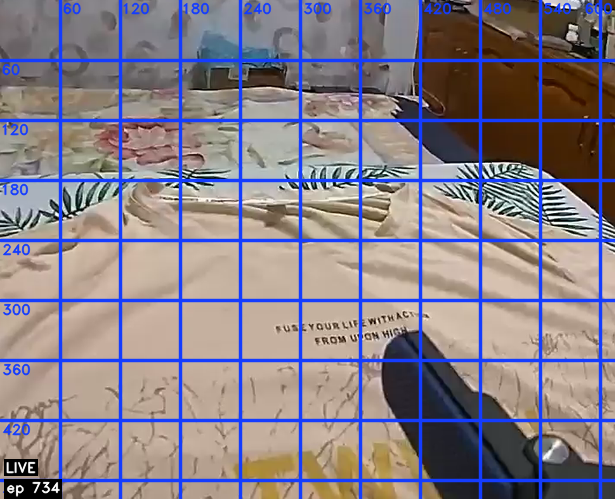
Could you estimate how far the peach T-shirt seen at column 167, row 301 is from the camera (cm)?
About 33.8 cm.
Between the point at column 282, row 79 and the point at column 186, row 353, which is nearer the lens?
The point at column 186, row 353.
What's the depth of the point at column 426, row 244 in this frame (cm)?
About 44.1 cm.
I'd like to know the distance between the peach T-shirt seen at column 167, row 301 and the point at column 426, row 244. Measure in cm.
About 21.9 cm.
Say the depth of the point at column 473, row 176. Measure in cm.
About 57.1 cm.
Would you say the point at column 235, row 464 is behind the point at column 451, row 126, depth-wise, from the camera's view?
No.
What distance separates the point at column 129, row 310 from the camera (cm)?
About 32.4 cm.
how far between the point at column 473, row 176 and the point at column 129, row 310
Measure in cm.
About 40.4 cm.
